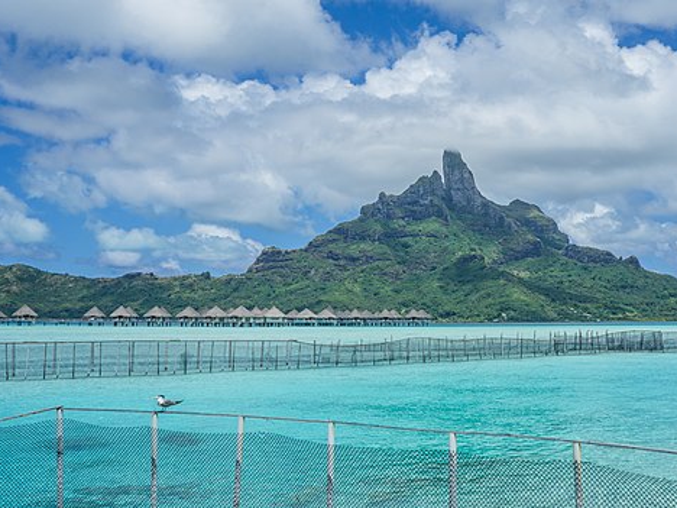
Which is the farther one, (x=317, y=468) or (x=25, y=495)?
(x=317, y=468)

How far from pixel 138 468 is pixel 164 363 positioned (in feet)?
139

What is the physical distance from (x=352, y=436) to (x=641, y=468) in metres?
10.7

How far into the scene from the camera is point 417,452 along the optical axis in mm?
24603

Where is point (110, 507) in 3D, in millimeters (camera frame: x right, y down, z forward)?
(-5164, 5743, 16587)

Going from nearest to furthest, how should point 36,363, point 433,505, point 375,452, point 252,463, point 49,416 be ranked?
1. point 433,505
2. point 252,463
3. point 375,452
4. point 49,416
5. point 36,363

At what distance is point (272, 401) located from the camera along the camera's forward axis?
39684 mm

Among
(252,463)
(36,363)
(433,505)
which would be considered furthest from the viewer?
(36,363)

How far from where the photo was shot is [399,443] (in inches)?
1049

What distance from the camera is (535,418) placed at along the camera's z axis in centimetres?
3324

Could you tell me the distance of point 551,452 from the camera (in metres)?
25.0

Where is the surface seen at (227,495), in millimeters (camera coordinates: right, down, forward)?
(-2621, 5729, 17317)

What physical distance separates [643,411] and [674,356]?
162 feet

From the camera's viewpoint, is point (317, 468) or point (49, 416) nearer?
point (317, 468)

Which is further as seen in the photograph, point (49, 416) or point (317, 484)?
point (49, 416)

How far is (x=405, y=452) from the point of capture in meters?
24.6

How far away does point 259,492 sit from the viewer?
1750cm

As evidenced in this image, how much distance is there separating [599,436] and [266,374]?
32688 millimetres

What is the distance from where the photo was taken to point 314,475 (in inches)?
776

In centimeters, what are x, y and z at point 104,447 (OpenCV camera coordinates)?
(-751, 624, 2353)

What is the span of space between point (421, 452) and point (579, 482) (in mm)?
15718

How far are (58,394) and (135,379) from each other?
9526 millimetres

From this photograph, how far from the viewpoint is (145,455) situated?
22.4m
